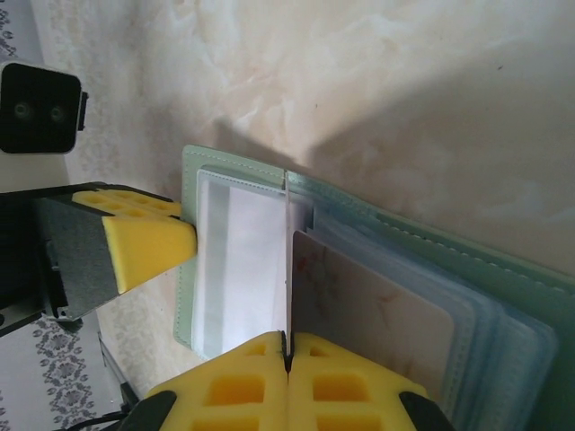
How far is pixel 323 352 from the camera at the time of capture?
0.260 ft

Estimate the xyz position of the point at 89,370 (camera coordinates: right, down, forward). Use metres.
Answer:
(-0.404, 0.308, 0.712)

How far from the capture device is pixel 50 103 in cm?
17.8

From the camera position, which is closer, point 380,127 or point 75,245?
point 380,127

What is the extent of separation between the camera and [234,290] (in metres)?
0.151

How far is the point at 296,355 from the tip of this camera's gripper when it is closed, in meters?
0.017

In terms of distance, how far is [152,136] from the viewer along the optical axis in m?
0.245

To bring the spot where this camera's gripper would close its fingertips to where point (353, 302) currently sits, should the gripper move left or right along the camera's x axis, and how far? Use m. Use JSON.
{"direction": "right", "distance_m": 0.018}

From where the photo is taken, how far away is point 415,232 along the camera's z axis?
9.3 cm

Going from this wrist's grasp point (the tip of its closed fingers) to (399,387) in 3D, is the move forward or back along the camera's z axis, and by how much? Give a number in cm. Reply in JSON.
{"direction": "back", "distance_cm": 2.9}

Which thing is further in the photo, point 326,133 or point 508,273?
point 326,133

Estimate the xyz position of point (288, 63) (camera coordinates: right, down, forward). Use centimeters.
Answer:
(0.0, -5.4, 12.2)

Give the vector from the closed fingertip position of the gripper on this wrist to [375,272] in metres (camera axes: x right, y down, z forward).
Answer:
(0.022, -0.021, -0.001)

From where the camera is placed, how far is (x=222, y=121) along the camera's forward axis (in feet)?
0.542

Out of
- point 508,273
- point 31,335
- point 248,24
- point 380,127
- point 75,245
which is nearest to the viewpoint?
point 508,273

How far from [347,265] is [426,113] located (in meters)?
0.045

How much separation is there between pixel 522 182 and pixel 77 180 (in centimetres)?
62.7

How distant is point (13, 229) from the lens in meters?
0.160

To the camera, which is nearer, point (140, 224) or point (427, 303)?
point (427, 303)

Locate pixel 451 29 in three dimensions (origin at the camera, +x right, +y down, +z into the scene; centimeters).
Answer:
(3.7, -4.3, 7.8)

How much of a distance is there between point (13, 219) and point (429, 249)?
0.175m

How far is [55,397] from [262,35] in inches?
32.17

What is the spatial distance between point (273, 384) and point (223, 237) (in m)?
0.092

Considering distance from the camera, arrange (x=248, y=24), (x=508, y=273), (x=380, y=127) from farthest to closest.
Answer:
(x=248, y=24), (x=380, y=127), (x=508, y=273)

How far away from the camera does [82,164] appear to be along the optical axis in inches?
19.54

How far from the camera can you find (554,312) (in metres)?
0.071

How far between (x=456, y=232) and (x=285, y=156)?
0.225ft
